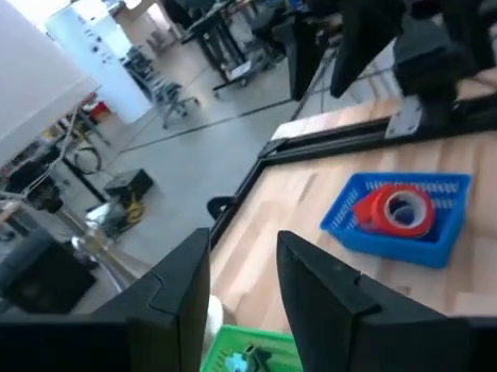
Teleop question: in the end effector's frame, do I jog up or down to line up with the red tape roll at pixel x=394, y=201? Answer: down
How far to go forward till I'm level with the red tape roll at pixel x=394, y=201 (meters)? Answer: 0.289 m
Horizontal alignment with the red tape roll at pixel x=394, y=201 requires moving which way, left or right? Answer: right
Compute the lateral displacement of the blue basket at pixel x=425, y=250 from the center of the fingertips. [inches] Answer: 8.9 in to the right
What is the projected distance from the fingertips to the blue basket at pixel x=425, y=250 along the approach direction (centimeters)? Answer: 23.6 cm
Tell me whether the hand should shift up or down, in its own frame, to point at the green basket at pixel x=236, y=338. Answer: down
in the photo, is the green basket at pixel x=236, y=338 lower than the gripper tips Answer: yes
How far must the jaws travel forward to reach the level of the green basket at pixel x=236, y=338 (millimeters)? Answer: 239 mm
